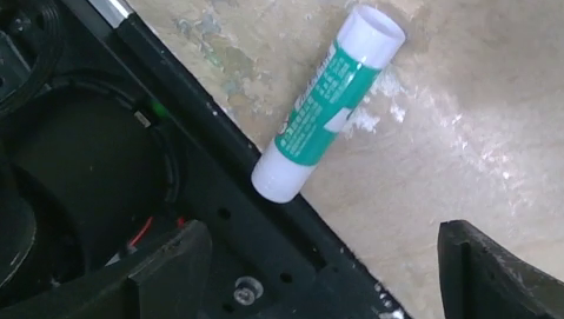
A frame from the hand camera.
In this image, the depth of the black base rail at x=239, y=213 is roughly 225 millimeters.
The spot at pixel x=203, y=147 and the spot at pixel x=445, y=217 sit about 103 millimeters from each other.
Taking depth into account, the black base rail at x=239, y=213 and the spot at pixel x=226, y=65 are 65 millimeters apart.
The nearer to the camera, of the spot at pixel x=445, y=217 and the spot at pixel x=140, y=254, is the spot at pixel x=140, y=254.
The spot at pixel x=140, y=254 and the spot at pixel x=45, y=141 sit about 77 millimeters from each other.
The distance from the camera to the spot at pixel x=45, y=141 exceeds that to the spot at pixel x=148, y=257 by 59 millimeters.
